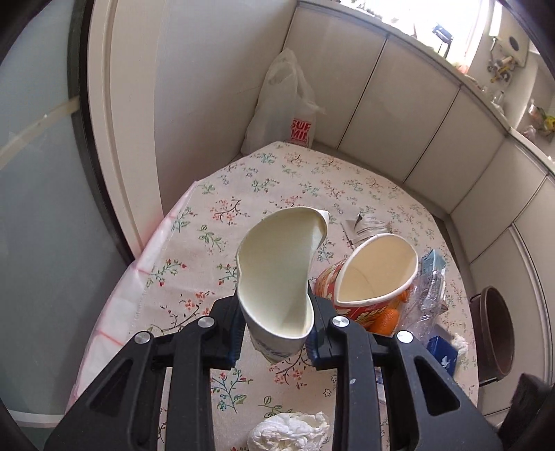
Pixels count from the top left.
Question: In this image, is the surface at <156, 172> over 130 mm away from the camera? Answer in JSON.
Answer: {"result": true}

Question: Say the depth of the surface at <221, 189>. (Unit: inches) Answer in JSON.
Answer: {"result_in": 13}

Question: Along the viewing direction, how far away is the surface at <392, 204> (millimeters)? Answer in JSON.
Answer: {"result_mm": 445}

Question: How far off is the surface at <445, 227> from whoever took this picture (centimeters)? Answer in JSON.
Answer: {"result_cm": 100}

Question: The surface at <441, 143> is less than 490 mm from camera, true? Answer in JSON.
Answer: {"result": false}

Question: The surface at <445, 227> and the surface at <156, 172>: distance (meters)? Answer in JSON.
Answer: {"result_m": 1.43}

